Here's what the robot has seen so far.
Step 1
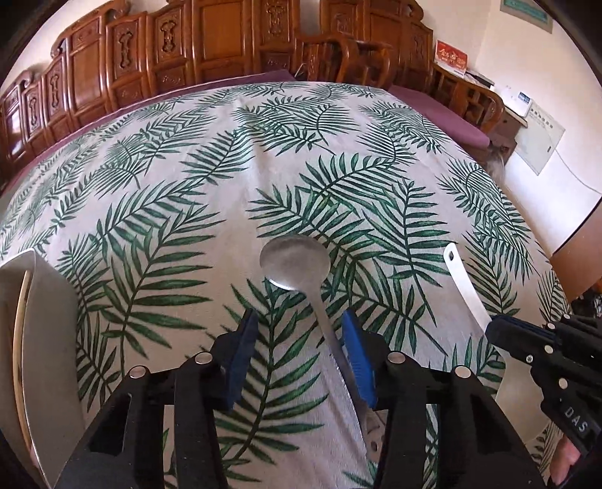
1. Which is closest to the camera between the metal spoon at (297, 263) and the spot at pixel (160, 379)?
The spot at pixel (160, 379) is closer.
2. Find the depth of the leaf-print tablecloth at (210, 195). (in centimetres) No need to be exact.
It's about 18cm away.
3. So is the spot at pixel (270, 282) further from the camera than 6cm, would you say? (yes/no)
Yes
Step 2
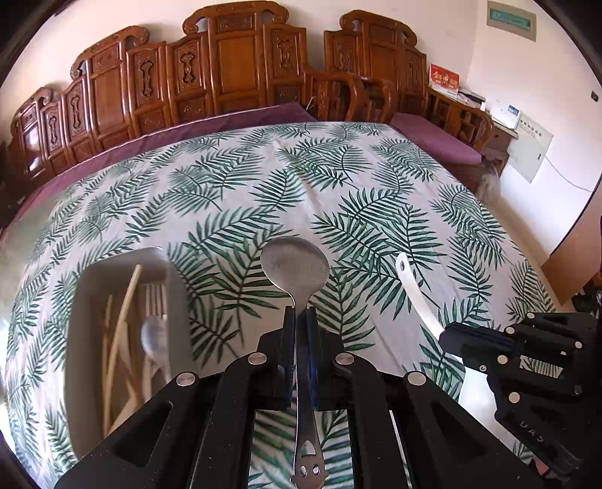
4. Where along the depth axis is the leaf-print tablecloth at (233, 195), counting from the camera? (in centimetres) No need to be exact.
I'd estimate 32cm.
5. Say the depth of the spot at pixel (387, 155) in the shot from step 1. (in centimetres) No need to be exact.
Approximately 24cm.
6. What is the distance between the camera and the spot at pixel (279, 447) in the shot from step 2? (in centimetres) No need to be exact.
The camera is 13cm from the spot at pixel (279, 447) in the shot from step 2.
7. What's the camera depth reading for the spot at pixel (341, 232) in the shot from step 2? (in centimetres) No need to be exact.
28cm from the camera.
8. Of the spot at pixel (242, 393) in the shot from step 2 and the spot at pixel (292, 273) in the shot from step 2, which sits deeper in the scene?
The spot at pixel (292, 273) in the shot from step 2, it's more distant.
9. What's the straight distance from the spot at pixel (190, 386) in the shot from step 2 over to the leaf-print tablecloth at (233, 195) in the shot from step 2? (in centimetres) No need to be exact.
Looks like 30cm.
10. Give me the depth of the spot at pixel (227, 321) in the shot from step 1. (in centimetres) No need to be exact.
That's 13cm.
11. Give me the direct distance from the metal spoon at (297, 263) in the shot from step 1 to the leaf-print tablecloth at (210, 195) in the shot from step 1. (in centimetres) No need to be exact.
Somewhere around 10cm.
